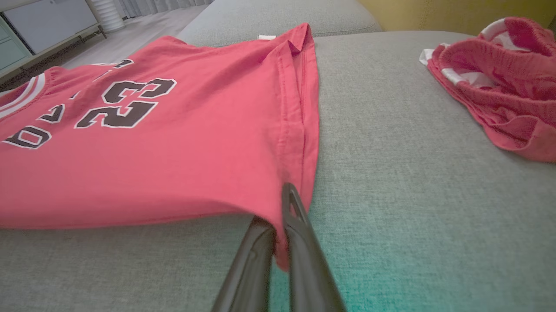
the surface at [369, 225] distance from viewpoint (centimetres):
11.6
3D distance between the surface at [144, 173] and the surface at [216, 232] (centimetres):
6.5
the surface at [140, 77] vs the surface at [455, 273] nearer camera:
surface at [455, 273]
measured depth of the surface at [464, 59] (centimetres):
17.6
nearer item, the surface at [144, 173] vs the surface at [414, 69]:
surface at [144, 173]
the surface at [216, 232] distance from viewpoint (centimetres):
12.4
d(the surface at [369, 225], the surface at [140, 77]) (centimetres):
28.4
